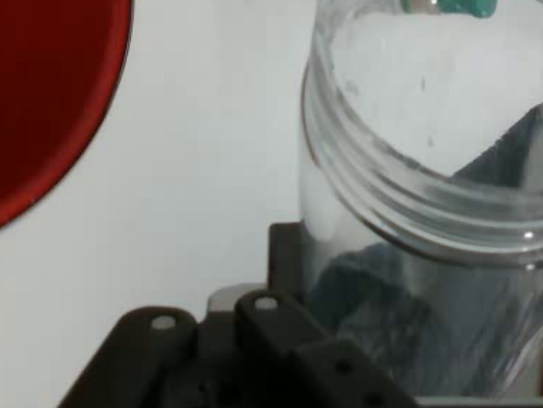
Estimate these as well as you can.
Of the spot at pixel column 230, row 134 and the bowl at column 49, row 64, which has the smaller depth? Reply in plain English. That's the bowl at column 49, row 64.
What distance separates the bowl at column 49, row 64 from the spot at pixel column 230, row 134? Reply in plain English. It comes to 0.164 meters.
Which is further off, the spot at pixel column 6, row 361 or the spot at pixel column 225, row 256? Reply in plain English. The spot at pixel column 225, row 256, it's more distant.
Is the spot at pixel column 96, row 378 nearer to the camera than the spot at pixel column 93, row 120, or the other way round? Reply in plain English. Going with the spot at pixel column 96, row 378.
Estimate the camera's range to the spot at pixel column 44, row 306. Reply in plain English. Depth: 0.376 meters.
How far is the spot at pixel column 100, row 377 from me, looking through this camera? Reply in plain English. Approximately 0.127 meters.
